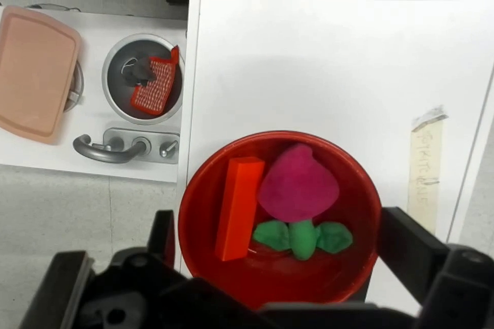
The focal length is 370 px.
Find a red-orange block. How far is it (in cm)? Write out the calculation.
Position in the image: (238, 209)
Edge pixels: (229, 260), (248, 156)
Apparent size = √((248 - 229)² + (260 - 156)²) = 106 px
True size ≈ 9.2 cm
Depth = focal length × true size / apparent size = 370 × 9.2 / 106 = 32.1 cm
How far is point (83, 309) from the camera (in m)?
0.100
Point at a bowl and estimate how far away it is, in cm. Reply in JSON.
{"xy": [292, 286], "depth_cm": 31.9}
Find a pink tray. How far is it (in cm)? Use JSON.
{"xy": [31, 76], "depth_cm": 69.2}
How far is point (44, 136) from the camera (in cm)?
71.9
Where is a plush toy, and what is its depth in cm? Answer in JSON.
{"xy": [299, 196], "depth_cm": 30.3}
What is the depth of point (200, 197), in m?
0.313
